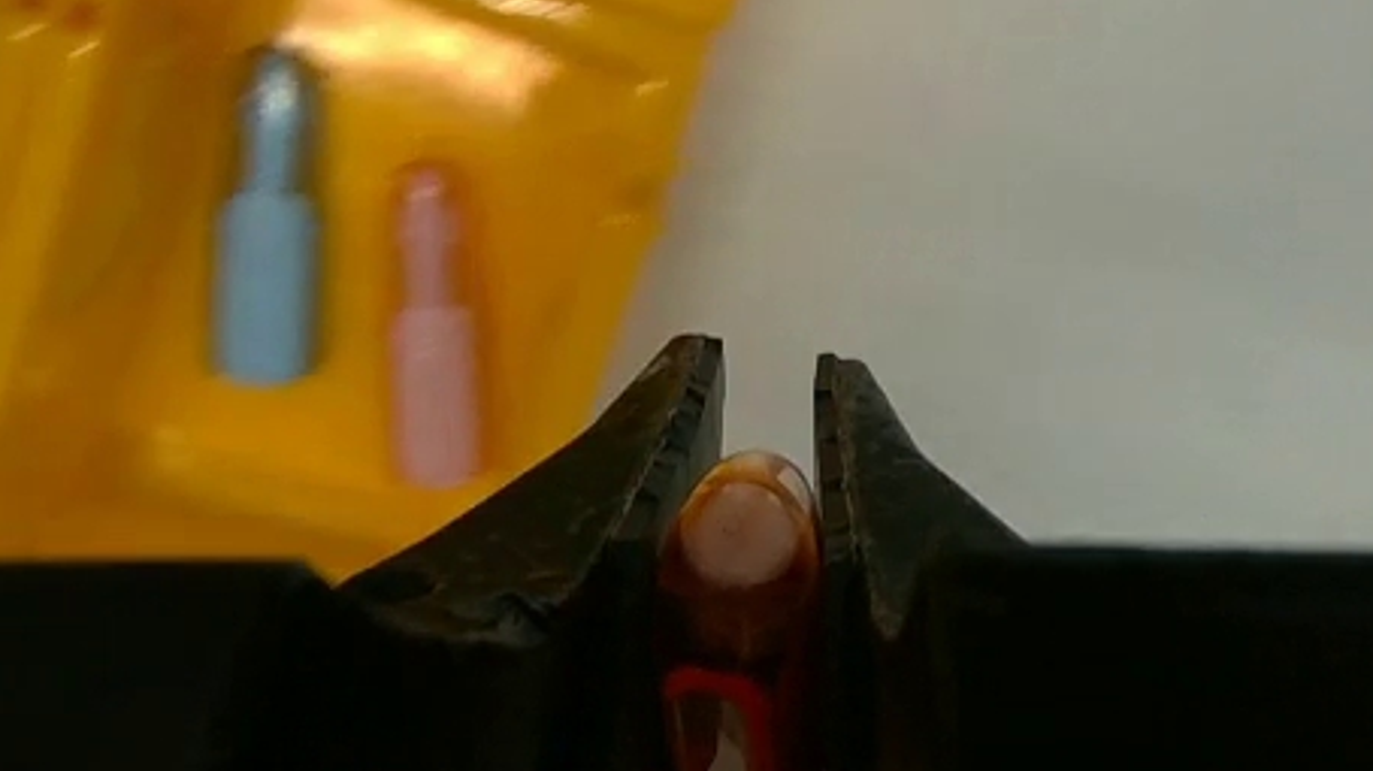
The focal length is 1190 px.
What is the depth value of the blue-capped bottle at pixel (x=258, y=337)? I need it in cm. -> The distance from the camera to the blue-capped bottle at pixel (x=258, y=337) is 29.4 cm.
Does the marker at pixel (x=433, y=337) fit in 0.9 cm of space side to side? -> no
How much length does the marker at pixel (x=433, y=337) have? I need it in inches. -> The longest side of the marker at pixel (x=433, y=337) is approximately 3.3 in.
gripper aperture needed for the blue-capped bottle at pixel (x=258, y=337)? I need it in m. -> The blue-capped bottle at pixel (x=258, y=337) is approximately 0.022 m in width.
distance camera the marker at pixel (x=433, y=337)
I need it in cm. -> The marker at pixel (x=433, y=337) sits 30.3 cm from the camera.
